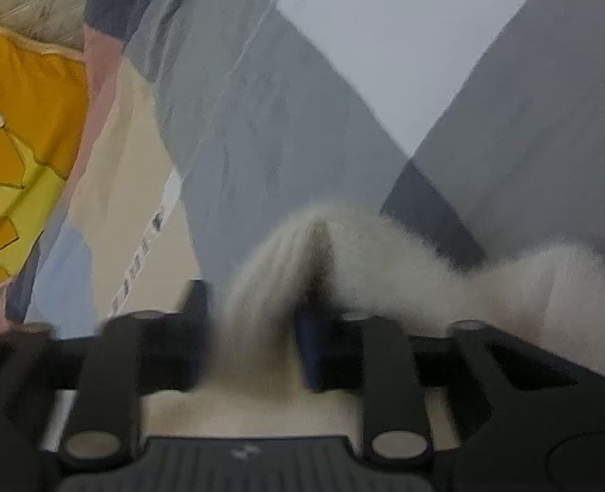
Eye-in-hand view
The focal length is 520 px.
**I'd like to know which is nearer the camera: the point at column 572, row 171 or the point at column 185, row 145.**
point at column 572, row 171

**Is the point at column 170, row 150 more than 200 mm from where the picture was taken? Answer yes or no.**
yes

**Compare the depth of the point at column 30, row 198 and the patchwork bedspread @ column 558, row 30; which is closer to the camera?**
patchwork bedspread @ column 558, row 30

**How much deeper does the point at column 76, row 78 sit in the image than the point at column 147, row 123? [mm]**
280

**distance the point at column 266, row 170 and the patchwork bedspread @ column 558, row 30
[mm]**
193

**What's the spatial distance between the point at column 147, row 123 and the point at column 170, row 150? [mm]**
88

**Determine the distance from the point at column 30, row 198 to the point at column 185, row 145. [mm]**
591

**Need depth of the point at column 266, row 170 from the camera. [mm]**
315

